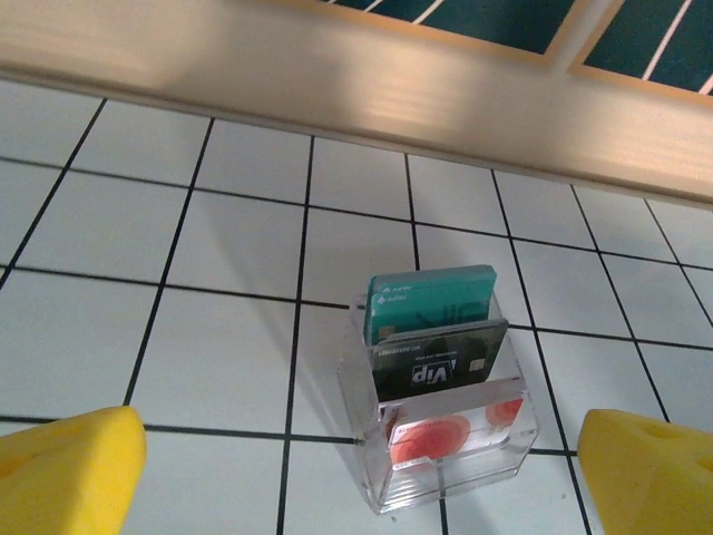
what's the real distance the wooden back wall @ 334,78 to the point at 147,71
Use a full sentence. -> Taking depth into account, the wooden back wall @ 334,78 and the point at 147,71 are 7.3 in apart.
Which lies at a shorter distance from the camera: the point at 227,405 or the wooden back wall @ 334,78? Use a full sentence. -> Of the point at 227,405 and the wooden back wall @ 334,78, nearest the camera position is the point at 227,405.
Is the point at 412,363 nearer to the point the photo was taken from than the point at 619,100? True or false? -> True.
Checking: how far is the point at 147,130 from my camera right now? Use a full sentence. -> The z-distance from the camera to the point at 147,130 is 15.9 in.
Estimate how far the point at 412,363 lies from the point at 227,405 in the physical scene. Use a full sentence. -> The vector from the point at 227,405 to the point at 412,363 has a length of 4.7 in.
How far from the camera would you say the point at 147,71 is? Use a full sentence. -> From the look of it, the point at 147,71 is 17.1 in from the camera.
How far away from the viewer does the point at 160,231 sit? Use a full sentence. -> From the viewpoint of this photo, the point at 160,231 is 13.6 in away.
